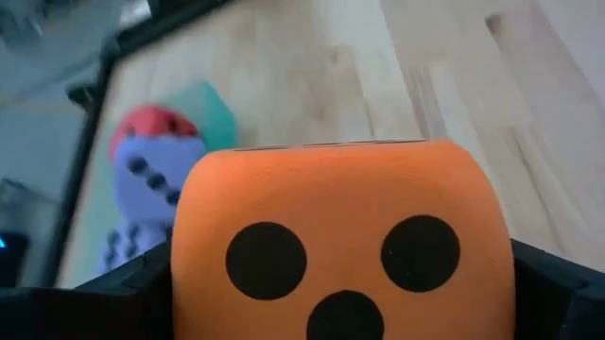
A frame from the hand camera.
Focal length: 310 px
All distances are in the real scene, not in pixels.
The distance of the spot at (578, 119) from the spot at (243, 217) is about 12.0 in.
Looking through the camera, the spot at (306, 314) is about 2.6 in away.
The range from the camera to the spot at (368, 144) is 2.8 in.
Of the spot at (224, 17) and the spot at (259, 76), the one sitting further away is the spot at (224, 17).
Depth comparison of the spot at (280, 63) and the spot at (243, 217): the farther is the spot at (280, 63).
